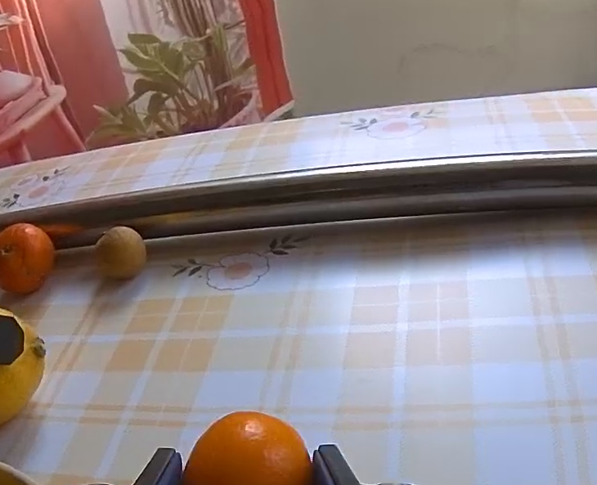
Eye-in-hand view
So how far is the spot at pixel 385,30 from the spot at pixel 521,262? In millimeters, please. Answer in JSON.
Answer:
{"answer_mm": 1146}
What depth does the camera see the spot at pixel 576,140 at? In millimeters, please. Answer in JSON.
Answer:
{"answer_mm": 338}
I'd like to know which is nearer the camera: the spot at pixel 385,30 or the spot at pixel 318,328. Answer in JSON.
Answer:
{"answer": "spot at pixel 318,328"}
